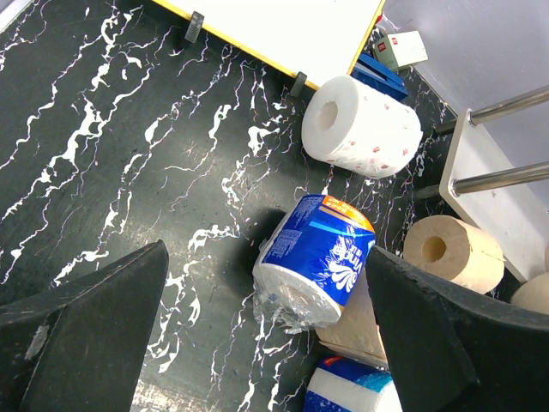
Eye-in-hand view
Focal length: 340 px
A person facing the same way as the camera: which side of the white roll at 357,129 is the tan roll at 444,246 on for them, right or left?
right
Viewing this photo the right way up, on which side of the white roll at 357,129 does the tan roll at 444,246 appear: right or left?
right
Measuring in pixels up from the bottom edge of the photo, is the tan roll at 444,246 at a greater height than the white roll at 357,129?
no
